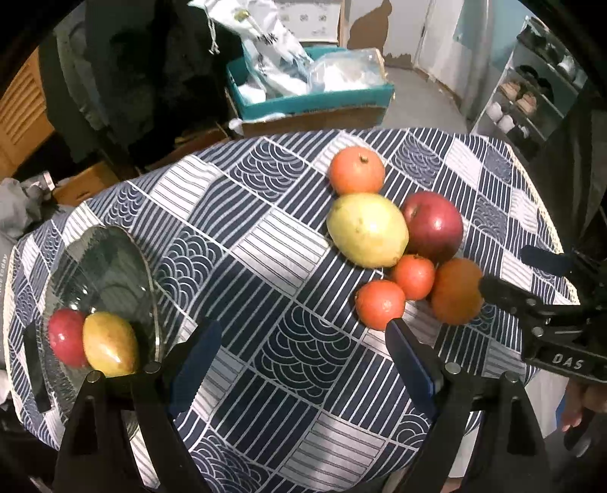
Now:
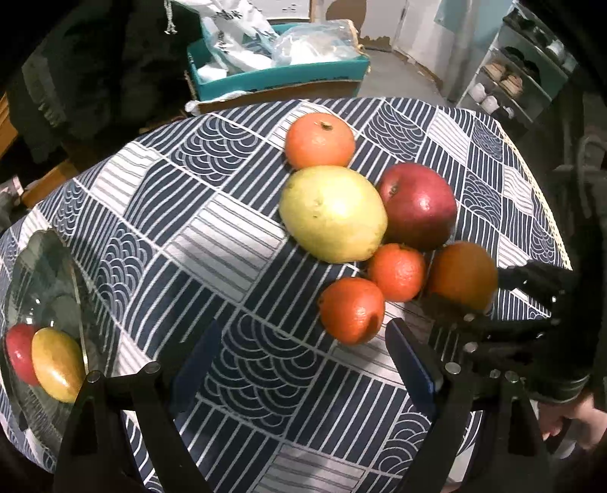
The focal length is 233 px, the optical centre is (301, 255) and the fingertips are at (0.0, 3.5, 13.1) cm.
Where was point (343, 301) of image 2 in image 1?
[374, 298]
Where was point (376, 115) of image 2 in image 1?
[401, 145]
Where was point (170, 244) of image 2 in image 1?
[236, 247]
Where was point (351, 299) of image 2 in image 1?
[380, 297]
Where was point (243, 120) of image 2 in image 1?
[292, 146]
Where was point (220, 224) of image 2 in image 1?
[277, 233]
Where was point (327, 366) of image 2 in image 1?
[358, 350]
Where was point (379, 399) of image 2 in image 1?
[398, 379]
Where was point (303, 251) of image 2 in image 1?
[343, 258]
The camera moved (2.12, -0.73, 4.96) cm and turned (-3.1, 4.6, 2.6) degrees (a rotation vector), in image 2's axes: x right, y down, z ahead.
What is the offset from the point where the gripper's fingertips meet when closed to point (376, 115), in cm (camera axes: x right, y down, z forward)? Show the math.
Same point in image 1: (401, 145)
Lens distortion: too large to triangulate
Depth ≈ 23.3 cm
Right of the camera ≈ 8.9 cm
Down from the camera ≈ -16.9 cm
Offset = (right, down, depth) - fingertips = (8.9, -16.9, 23.3) - (0.0, 3.5, 13.1) = (8.9, -20.4, 10.2) cm
Between the fingers? no
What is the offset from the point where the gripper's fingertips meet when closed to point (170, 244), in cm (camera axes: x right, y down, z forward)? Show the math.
Same point in image 1: (236, 247)
Lens distortion: too large to triangulate
Depth ≈ 15.8 cm
Right of the camera ≈ -10.1 cm
Down from the camera ≈ -0.8 cm
Offset = (right, down, depth) - fingertips = (-10.1, -0.8, 15.8) - (0.0, 3.5, 13.1) = (-10.1, -4.3, 2.7) cm
Between the fingers? no
